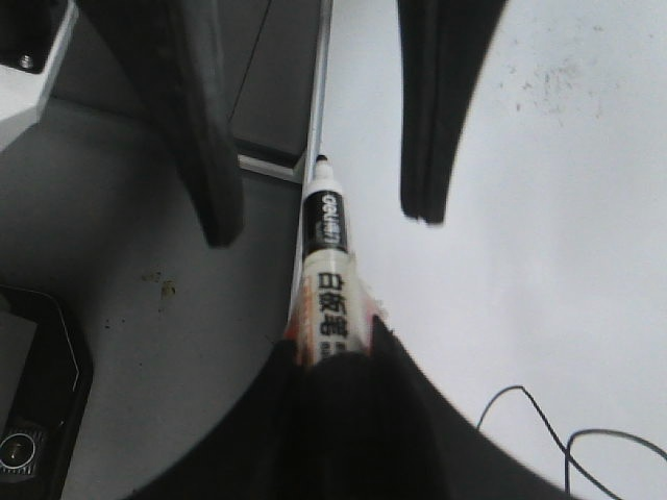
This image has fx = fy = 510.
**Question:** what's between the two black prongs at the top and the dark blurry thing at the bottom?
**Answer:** a whiteboard marker

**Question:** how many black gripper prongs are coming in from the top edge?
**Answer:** There are two.

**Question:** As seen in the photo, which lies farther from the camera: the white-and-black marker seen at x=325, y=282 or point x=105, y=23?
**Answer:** the white-and-black marker seen at x=325, y=282

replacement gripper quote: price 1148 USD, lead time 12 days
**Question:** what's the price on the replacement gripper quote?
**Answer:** The quoted price is 1148 USD.

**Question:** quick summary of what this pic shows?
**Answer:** A wrist-camera view with black gripper fingers around a white-and-black marker, over a white surface on the right and a grey floor on the left.

